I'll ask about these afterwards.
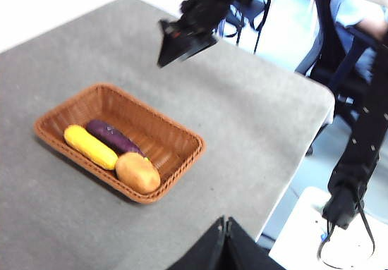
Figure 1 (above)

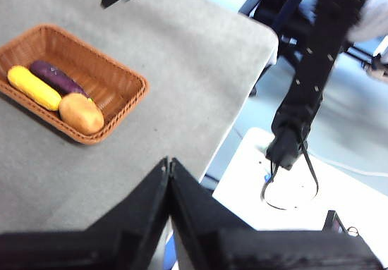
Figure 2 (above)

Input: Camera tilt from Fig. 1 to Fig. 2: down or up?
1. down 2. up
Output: 1
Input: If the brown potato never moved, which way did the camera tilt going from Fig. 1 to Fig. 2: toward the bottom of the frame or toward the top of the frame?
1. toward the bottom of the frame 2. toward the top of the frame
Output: 1
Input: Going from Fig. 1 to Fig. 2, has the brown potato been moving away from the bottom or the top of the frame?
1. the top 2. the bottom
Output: 2
